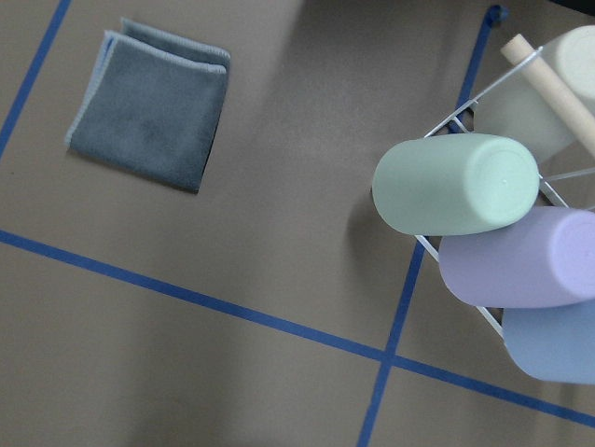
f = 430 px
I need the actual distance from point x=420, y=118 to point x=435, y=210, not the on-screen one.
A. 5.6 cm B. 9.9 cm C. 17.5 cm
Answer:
C. 17.5 cm
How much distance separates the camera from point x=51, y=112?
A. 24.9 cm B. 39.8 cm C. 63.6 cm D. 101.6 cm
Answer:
B. 39.8 cm
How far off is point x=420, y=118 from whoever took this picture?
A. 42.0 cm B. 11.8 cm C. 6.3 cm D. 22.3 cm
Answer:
A. 42.0 cm
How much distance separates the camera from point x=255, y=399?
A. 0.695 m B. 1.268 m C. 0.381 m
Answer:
C. 0.381 m
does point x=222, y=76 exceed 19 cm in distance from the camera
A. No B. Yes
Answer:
B. Yes
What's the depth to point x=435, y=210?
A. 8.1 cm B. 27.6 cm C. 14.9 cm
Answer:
B. 27.6 cm
